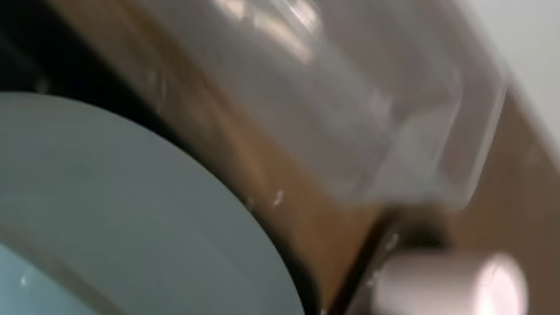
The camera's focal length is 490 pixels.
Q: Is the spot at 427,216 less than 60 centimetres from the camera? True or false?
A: True.
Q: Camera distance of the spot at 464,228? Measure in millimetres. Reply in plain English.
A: The spot at 464,228 sits 458 millimetres from the camera.
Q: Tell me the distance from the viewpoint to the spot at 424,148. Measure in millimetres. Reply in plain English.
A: The distance from the camera to the spot at 424,148 is 356 millimetres.
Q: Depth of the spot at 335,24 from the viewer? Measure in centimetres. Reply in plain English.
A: The camera is separated from the spot at 335,24 by 40.4 centimetres.
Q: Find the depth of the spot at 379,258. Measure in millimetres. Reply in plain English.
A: Looking through the camera, the spot at 379,258 is about 375 millimetres away.
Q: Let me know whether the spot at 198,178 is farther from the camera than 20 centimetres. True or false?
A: False.
